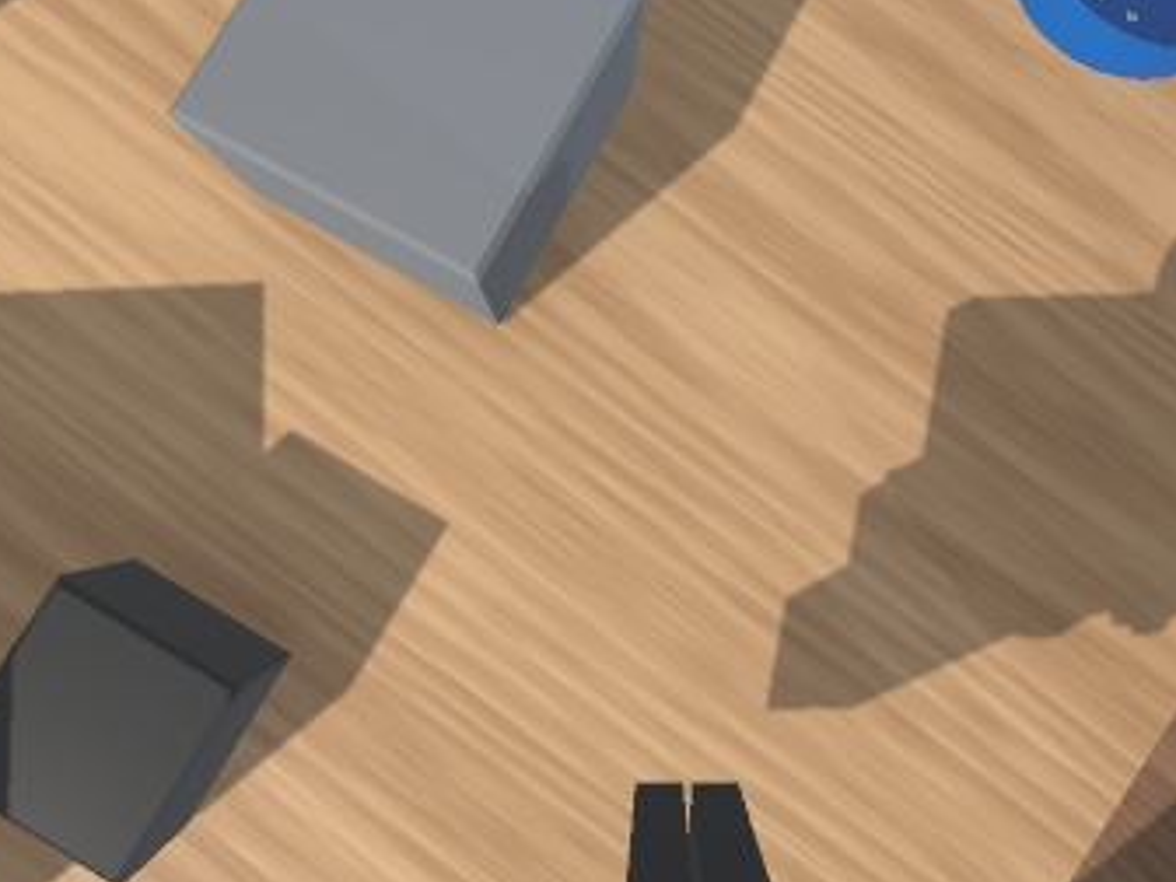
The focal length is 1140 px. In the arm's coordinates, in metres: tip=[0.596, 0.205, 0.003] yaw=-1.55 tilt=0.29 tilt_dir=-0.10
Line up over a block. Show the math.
Block: at (418, 75)
Spot straight below the gripper: (668, 778)
Offset right in the picture: about -0.035 m
Offset up in the picture: about 0.097 m
Picture right, in the arm's axes = (cos(yaw), sin(yaw)) = (cos(-1.55), sin(-1.55)) = (0.021, -1.000)
Picture up, in the arm's axes = (-sin(yaw), cos(yaw)) = (1.000, 0.021)
Move = offset right * picture right + offset up * picture up = -0.035 * (0.021, -1.000) + 0.097 * (1.000, 0.021) = (0.096, 0.037) m
Goal = tip + move = (0.596, 0.205) + (0.096, 0.037) = (0.692, 0.242) m
Length of the move = sqrt(0.096^2 + 0.037^2) = 0.103 m
Lined up before moving (within 0.02 m)? 0.103 >= 0.02, so no
